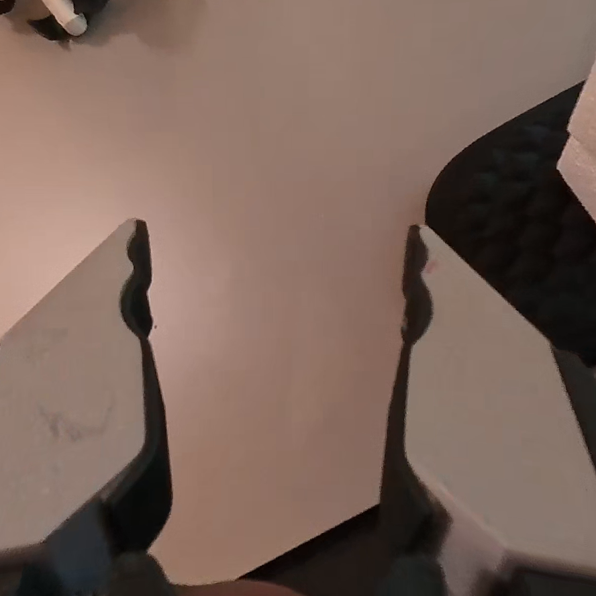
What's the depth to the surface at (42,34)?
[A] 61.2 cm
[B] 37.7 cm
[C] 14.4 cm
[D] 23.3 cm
[B]
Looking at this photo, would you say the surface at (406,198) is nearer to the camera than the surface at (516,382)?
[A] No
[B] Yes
[A]
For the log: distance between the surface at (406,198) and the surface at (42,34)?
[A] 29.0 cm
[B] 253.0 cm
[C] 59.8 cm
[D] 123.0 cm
[A]
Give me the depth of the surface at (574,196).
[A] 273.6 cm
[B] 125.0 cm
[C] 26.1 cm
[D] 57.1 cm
[C]
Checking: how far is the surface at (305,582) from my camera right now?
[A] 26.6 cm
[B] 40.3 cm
[A]
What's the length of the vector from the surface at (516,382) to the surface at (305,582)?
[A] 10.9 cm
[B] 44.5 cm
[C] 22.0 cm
[C]
